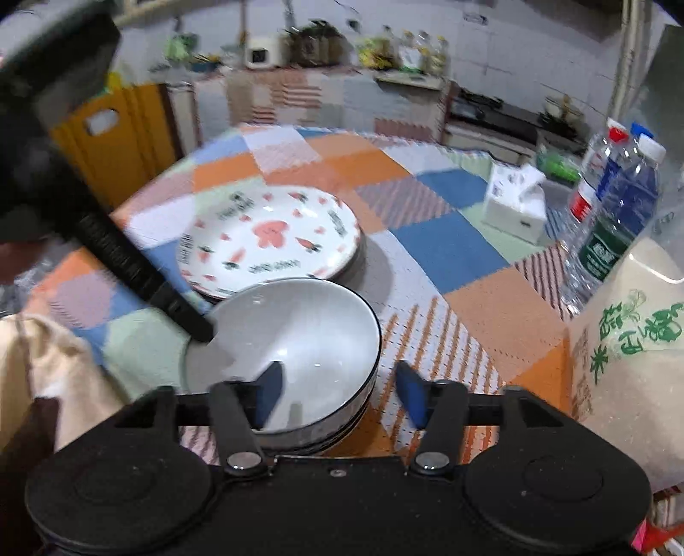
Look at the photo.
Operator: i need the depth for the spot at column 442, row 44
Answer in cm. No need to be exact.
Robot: 117 cm.
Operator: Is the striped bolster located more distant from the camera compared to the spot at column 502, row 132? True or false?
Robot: No striped bolster in view.
